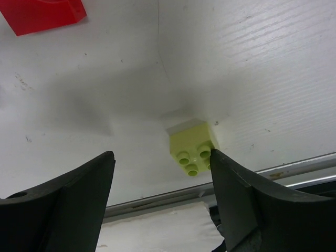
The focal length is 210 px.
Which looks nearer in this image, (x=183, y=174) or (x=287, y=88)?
(x=287, y=88)

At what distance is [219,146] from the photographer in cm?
17.3

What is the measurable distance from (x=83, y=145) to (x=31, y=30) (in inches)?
3.82

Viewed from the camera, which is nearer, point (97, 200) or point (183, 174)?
point (97, 200)

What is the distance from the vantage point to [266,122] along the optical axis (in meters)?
0.156

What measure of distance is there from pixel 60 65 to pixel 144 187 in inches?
5.46

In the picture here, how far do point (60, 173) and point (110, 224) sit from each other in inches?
4.24

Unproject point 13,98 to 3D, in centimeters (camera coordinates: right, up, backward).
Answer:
(-10.8, 2.0, -14.2)

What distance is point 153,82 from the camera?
0.438ft

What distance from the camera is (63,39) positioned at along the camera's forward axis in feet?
0.379

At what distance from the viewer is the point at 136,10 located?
106 mm

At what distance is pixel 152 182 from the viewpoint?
0.208m

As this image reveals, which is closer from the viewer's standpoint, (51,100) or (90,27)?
(90,27)

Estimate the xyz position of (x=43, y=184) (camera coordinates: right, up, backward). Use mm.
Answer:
(-53, -24, -87)

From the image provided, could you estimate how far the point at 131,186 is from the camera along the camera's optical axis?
213 mm

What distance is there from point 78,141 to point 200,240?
23.1 centimetres

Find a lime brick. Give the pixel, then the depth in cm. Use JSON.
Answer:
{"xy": [192, 153], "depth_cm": 15.2}

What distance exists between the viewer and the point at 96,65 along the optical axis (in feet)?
0.414

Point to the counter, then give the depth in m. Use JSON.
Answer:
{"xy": [273, 63], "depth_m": 0.125}
